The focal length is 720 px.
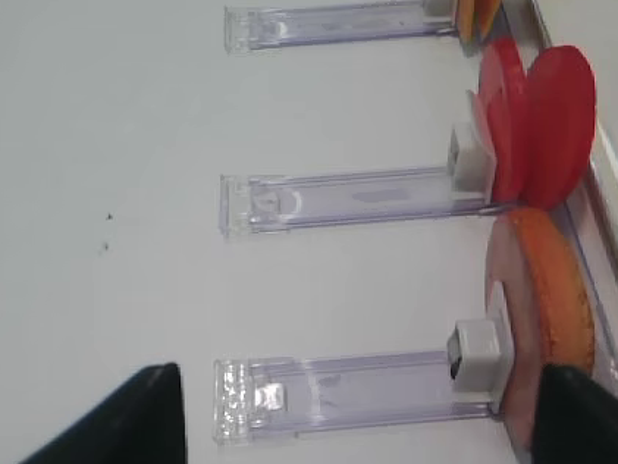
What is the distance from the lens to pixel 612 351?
33.3 cm

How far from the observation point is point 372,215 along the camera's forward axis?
1.282 ft

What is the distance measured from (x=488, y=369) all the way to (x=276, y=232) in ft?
0.467

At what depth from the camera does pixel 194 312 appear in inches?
14.32

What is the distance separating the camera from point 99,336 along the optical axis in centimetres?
36.0

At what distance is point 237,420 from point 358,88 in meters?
0.222

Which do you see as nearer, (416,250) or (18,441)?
(18,441)

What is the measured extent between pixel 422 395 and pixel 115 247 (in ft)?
0.589

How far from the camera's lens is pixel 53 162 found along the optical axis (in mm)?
430

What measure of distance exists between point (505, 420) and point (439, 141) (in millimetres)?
176

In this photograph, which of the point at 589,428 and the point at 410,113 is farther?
the point at 410,113

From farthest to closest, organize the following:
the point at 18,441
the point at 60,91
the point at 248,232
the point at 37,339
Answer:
the point at 60,91
the point at 248,232
the point at 37,339
the point at 18,441

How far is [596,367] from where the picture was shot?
0.329 metres

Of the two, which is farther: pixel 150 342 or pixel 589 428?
pixel 150 342

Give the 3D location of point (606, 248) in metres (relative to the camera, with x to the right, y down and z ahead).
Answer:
(0.155, 0.009, 0.366)

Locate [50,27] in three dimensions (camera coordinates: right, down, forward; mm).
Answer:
(-175, -139, 504)

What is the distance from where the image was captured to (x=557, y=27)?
0.466 m

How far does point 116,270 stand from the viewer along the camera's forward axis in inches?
15.03

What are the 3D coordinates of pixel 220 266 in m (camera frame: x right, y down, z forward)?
(-0.046, 0.018, 0.378)

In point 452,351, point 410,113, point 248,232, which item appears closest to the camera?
point 452,351

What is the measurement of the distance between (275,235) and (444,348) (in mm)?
109

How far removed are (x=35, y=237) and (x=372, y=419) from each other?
20.7cm

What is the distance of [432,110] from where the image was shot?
0.433 metres
